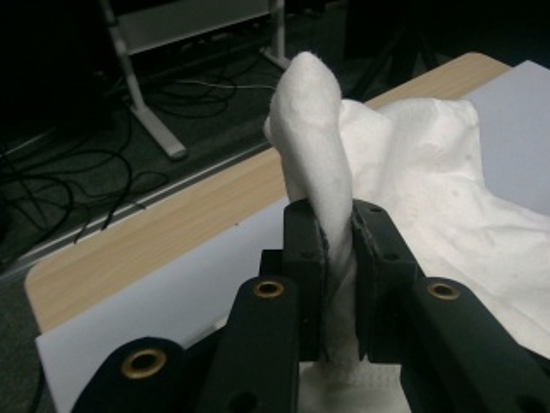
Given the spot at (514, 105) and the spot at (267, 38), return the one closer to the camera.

the spot at (514, 105)

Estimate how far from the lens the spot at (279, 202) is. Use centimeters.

42.2 cm

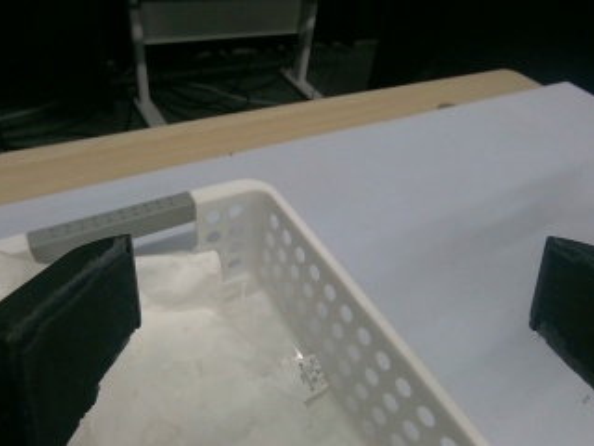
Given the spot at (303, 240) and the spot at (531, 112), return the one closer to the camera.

the spot at (303, 240)

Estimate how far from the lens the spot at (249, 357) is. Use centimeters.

22.0 cm

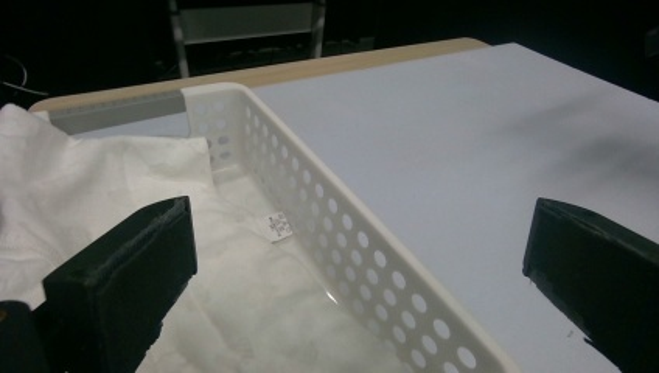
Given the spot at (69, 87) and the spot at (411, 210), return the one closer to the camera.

the spot at (411, 210)

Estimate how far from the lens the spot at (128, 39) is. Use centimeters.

123.2 cm

